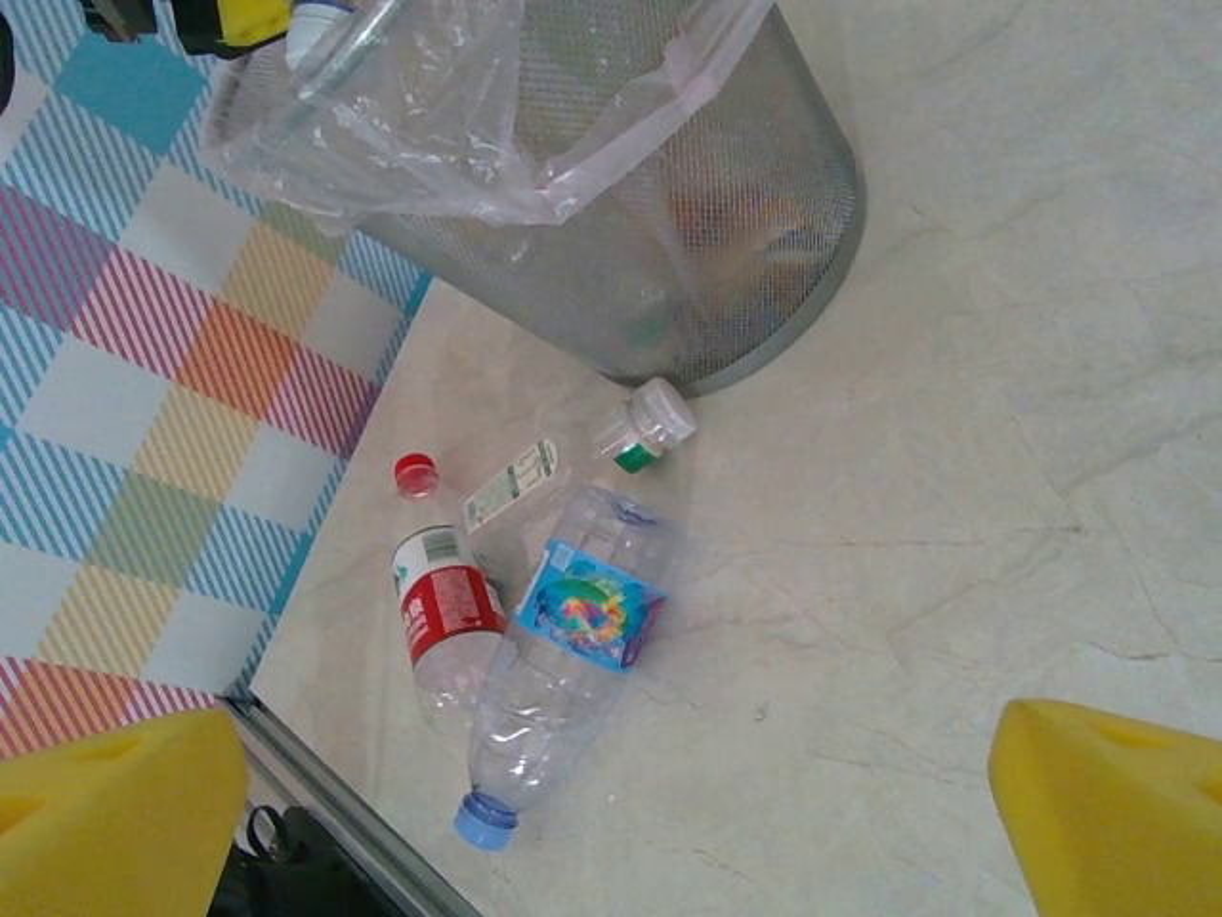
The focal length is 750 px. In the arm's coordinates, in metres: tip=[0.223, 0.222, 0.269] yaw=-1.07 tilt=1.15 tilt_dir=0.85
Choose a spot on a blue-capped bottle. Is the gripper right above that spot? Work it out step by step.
Blue-capped bottle: pixel (596, 597)
Spot straight below the gripper: (1066, 865)
Error right in the image ~ -0.165 m
Error up in the image ~ 0.126 m
Image right, in the arm's axes = (cos(yaw), sin(yaw)) = (cos(-1.07), sin(-1.07)) = (0.480, -0.877)
Image up, in the arm's axes = (-sin(yaw), cos(yaw)) = (0.877, 0.480)
Move = error right * image right + error up * image up = -0.165 * (0.480, -0.877) + 0.126 * (0.877, 0.480) = (0.031, 0.205) m
Target = tip + move = (0.223, 0.222) + (0.031, 0.205) = (0.254, 0.427) m
Distance to move = sqrt(0.031**2 + 0.205**2) = 0.207 m
Lined up (within 0.02 m)? 0.207 >= 0.02, so no
